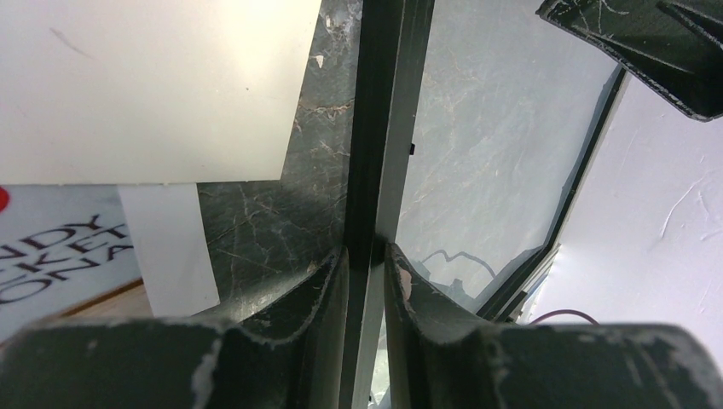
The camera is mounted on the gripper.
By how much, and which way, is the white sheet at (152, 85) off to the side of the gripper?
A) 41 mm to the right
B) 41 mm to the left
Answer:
B
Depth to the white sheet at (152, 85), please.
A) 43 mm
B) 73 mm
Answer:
B
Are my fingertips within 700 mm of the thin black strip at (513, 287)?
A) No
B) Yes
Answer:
B
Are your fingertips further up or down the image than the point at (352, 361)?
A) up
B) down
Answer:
A
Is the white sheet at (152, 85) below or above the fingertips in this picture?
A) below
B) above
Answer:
B
